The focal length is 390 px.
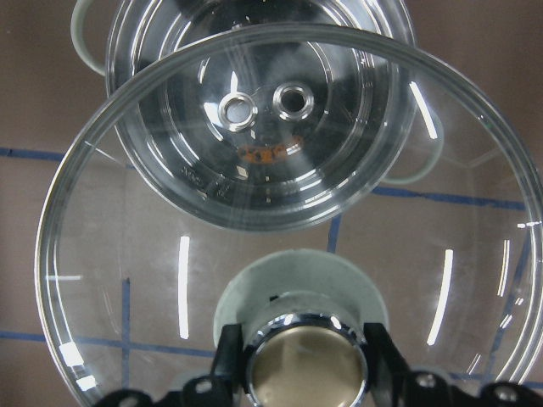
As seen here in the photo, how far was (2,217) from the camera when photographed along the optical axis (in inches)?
18.35

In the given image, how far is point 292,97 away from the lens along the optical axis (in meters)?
0.373

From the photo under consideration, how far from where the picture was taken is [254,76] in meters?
0.365

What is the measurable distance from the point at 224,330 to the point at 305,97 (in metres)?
0.273

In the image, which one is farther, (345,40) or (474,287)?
(474,287)

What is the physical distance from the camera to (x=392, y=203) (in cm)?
45.9

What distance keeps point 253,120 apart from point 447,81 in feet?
0.706

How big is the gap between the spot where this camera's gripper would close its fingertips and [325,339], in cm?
3.3

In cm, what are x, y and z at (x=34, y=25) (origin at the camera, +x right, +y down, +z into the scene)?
(-25.9, -18.7, 41.5)

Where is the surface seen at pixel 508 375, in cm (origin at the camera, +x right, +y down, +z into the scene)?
(11.8, 8.9, 19.8)

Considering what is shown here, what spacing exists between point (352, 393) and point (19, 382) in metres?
0.566

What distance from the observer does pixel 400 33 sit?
0.299 meters

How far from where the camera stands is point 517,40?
16.33 inches

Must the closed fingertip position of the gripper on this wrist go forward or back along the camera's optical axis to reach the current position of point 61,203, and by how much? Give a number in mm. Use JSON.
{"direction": "forward", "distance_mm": 21}

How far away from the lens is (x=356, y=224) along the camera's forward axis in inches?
18.31

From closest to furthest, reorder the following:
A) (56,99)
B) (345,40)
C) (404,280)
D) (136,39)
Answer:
(345,40)
(136,39)
(56,99)
(404,280)

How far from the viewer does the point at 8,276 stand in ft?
1.589

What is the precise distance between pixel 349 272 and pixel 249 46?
108mm

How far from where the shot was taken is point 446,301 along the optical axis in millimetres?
488

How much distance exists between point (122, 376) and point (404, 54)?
483 millimetres

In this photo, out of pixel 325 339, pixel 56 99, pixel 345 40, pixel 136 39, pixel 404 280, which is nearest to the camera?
pixel 325 339

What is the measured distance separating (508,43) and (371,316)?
0.395m

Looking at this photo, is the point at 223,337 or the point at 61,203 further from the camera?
the point at 61,203

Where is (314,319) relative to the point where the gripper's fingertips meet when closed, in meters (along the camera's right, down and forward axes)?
(0.002, -0.020, -0.028)

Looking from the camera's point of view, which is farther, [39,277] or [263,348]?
[39,277]

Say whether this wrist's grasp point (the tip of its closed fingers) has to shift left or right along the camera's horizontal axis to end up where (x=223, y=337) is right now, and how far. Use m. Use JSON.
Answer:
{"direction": "left", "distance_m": 0.030}

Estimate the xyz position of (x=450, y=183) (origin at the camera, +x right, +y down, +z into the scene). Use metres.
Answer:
(0.200, -0.020, 0.453)
